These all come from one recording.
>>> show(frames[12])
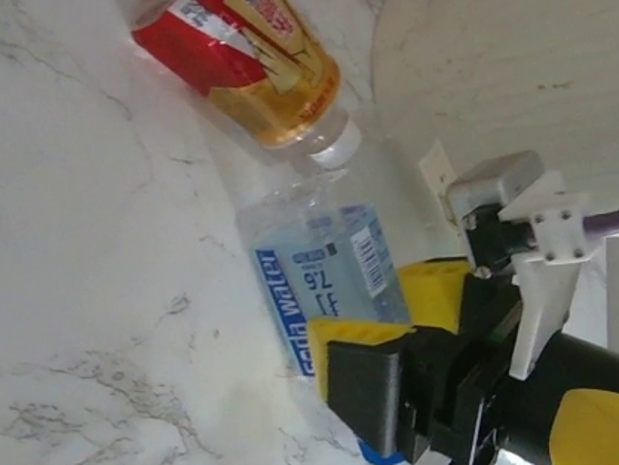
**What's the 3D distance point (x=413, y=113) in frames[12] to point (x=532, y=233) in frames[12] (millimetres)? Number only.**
202

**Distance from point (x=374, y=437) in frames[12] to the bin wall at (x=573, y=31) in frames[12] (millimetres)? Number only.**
237

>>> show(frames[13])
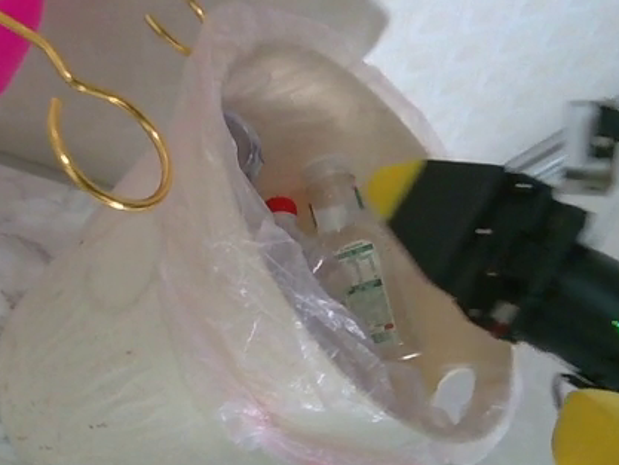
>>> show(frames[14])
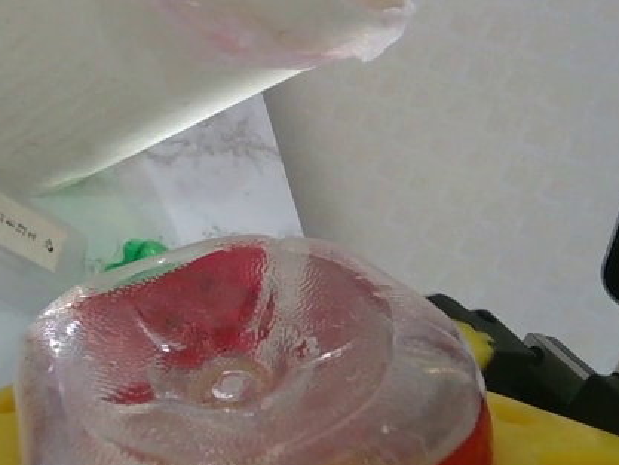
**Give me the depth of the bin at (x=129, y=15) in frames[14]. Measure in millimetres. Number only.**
261

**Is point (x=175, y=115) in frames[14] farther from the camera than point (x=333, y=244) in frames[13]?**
No.

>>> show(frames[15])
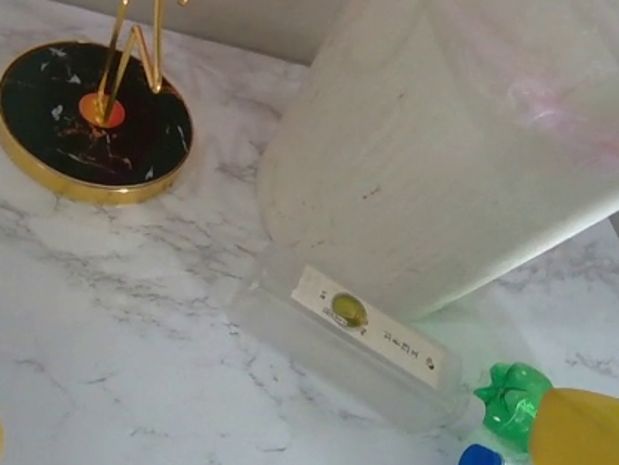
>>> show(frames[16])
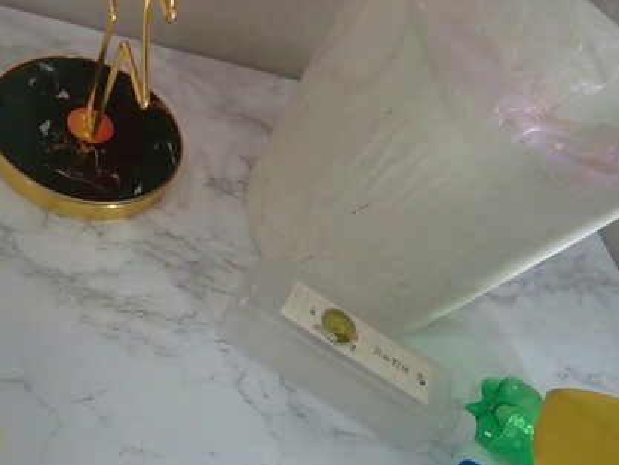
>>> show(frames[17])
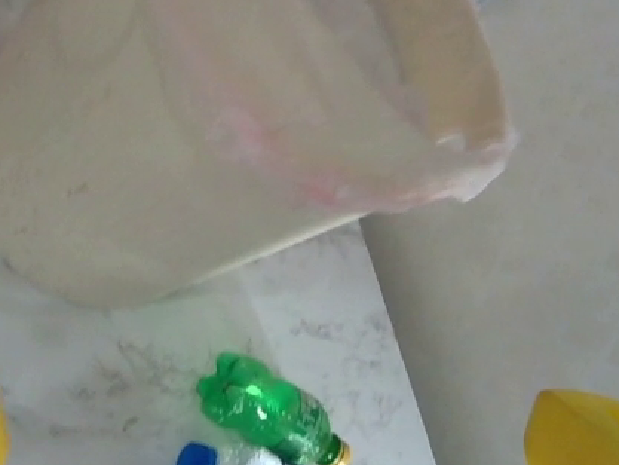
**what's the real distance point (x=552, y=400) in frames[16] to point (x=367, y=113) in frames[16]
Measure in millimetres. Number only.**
274

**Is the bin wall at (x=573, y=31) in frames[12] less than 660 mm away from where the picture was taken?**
Yes.

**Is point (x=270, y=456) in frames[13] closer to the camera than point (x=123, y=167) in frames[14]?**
Yes.

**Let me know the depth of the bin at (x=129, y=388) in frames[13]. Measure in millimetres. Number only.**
300

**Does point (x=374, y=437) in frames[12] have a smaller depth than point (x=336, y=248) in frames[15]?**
Yes.

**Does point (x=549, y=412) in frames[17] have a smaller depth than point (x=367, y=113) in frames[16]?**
Yes.

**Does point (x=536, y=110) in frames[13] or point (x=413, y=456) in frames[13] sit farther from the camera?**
point (x=536, y=110) in frames[13]

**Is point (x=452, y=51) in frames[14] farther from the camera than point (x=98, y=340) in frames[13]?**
Yes.

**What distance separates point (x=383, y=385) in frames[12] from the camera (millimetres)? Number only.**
245

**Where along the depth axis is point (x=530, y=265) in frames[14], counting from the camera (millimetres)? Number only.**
698

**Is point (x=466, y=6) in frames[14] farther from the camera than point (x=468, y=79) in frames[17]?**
Yes.

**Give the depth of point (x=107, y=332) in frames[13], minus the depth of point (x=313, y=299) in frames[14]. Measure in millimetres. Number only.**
224

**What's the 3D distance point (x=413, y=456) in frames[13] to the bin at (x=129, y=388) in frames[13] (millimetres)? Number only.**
147

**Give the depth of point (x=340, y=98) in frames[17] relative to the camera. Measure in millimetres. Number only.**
221

